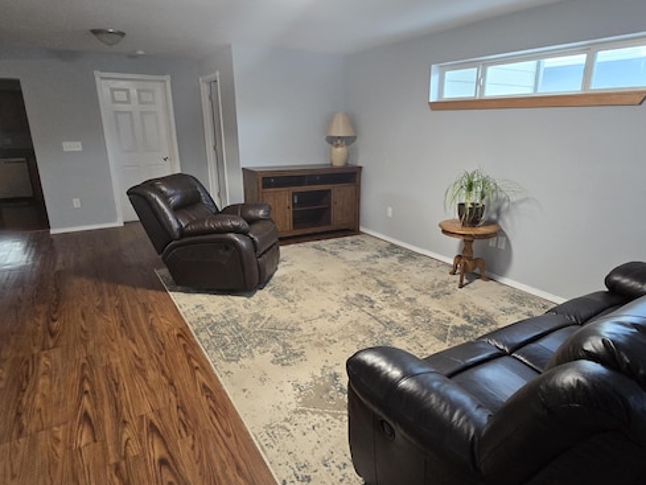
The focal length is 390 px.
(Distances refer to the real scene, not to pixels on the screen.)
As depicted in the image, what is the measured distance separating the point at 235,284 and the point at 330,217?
2.15 meters

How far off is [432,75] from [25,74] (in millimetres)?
4671

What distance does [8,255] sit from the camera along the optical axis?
4.43 meters

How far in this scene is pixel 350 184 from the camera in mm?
5145

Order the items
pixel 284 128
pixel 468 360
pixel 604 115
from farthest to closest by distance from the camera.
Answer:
pixel 284 128
pixel 604 115
pixel 468 360

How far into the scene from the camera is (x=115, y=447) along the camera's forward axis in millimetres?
1725

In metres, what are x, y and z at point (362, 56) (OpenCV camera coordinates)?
(0.50, -2.29, 4.89)

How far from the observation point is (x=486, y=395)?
1.32m

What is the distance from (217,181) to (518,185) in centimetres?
425

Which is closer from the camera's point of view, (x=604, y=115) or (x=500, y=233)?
(x=604, y=115)

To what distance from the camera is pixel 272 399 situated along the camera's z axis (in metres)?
2.01

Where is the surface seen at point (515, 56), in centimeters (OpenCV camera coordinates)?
(159, -153, 323)

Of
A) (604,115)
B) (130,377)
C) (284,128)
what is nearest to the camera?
(130,377)

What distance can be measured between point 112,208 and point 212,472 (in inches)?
192

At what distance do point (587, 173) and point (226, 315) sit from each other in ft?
9.32

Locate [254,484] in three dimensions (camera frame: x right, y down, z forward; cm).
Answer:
(-27, 95, 153)

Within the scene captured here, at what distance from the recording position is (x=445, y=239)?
13.4 feet

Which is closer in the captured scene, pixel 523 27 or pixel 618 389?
pixel 618 389

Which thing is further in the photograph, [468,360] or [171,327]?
[171,327]

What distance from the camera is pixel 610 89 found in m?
2.68

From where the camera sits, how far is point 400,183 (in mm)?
4556

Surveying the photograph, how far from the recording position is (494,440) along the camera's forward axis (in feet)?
2.81

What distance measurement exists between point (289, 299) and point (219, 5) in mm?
2320
